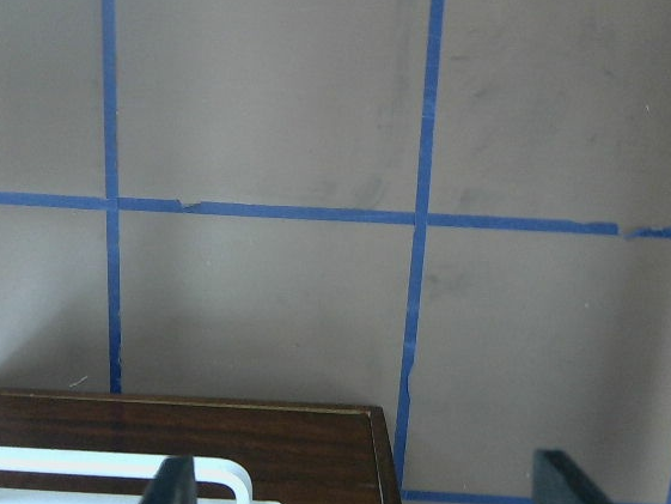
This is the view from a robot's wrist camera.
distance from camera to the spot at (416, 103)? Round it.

~17 inches.

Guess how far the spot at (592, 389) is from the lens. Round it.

~18 inches.

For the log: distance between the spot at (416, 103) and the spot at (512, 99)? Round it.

~3 inches.

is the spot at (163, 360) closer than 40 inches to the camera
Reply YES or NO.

YES.

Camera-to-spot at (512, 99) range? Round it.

~16 inches.

